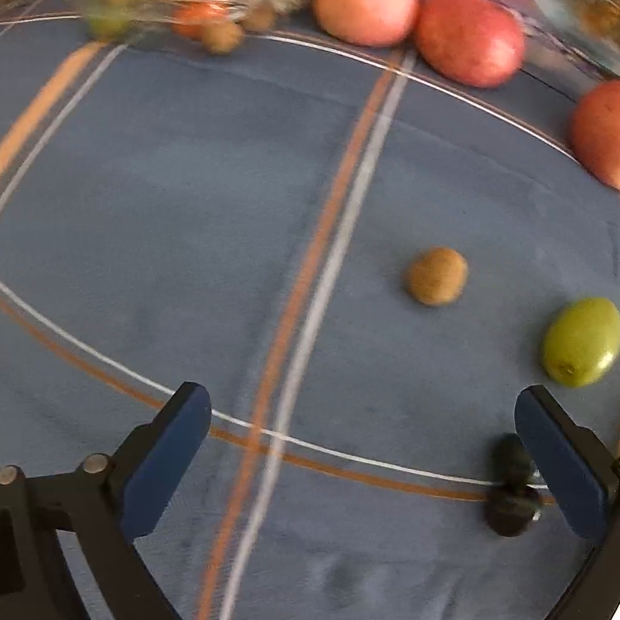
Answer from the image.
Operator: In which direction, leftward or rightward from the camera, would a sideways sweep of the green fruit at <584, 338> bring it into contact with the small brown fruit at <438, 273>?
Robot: Leftward
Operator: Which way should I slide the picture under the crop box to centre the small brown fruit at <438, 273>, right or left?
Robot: Left
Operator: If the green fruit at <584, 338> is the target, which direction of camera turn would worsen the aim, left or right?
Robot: Left
